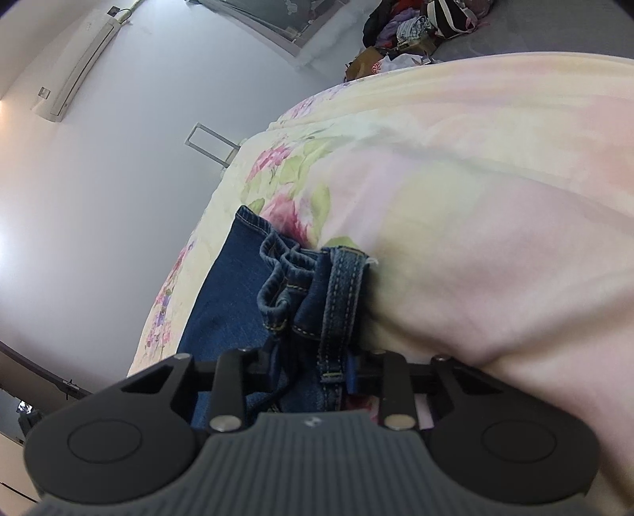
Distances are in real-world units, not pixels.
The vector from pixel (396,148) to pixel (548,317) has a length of 128 mm.
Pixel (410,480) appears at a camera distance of 39 mm.
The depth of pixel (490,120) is 134 mm.
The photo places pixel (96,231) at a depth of 1707 mm.
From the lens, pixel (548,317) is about 67 mm away.
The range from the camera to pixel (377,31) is 1615 mm.
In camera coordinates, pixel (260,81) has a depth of 1743 mm.
